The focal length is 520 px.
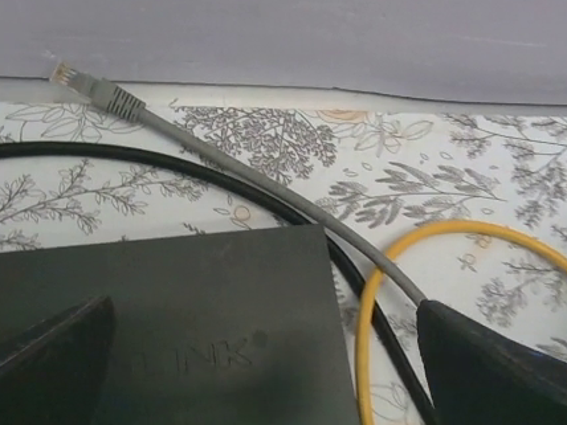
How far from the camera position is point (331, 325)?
0.214 m

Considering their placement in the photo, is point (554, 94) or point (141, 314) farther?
point (554, 94)

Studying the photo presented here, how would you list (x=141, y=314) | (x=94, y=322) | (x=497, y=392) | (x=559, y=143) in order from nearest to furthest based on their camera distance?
(x=497, y=392) → (x=94, y=322) → (x=141, y=314) → (x=559, y=143)

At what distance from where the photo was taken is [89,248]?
200 mm

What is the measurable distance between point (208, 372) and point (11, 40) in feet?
0.554

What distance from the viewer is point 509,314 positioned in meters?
0.264

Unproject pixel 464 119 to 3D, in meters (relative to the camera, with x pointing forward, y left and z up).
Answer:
(0.298, -0.101, 0.052)

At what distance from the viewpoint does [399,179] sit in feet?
0.900

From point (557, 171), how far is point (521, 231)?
0.048 m

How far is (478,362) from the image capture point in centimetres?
10.5

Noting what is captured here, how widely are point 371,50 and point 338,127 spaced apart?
41 millimetres

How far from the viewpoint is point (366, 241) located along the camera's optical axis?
24.2 cm

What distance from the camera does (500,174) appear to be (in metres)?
0.291

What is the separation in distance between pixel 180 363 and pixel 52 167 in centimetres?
10.8

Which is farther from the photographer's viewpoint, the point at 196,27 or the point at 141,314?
the point at 196,27

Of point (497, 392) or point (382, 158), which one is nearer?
point (497, 392)

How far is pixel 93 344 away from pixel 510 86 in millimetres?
276

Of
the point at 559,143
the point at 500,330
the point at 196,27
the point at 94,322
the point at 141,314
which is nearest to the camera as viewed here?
the point at 94,322

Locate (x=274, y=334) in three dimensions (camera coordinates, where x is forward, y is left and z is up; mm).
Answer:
(207, 4, -49)

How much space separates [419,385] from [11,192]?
0.662 feet

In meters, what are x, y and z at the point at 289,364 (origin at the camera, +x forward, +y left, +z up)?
(0.204, -0.002, -0.061)

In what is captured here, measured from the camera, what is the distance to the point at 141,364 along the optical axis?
191 millimetres

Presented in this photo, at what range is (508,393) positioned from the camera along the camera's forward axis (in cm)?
9.2
